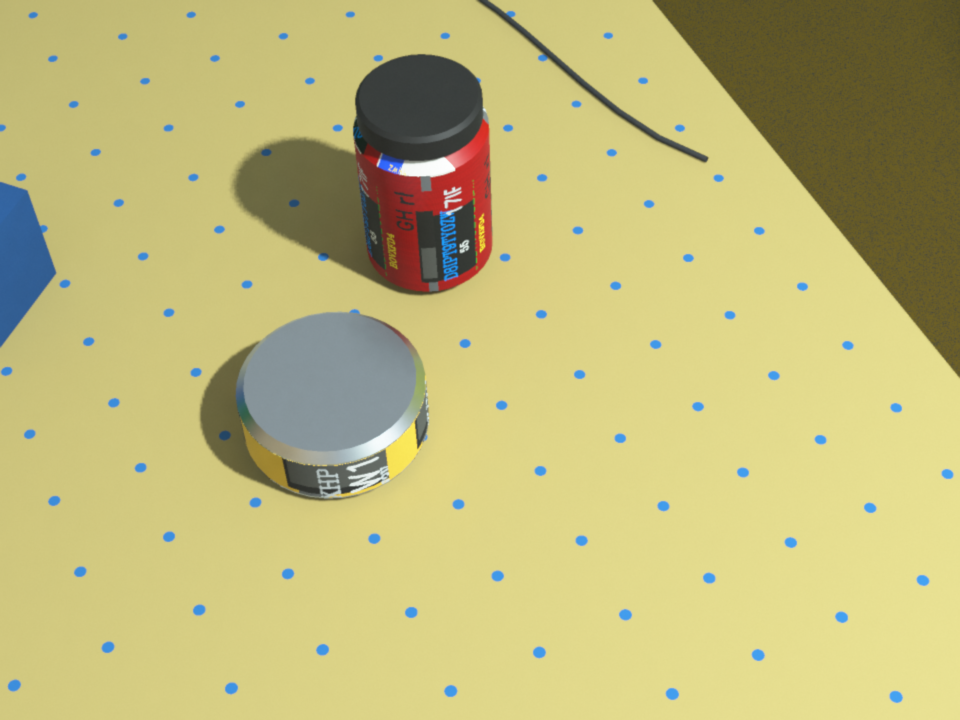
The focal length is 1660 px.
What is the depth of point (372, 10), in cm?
94.1
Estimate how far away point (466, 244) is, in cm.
78.8
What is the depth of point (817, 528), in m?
0.72
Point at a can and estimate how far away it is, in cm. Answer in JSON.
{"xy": [333, 404], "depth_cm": 73.0}
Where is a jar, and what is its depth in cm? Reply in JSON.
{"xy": [424, 171], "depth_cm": 74.1}
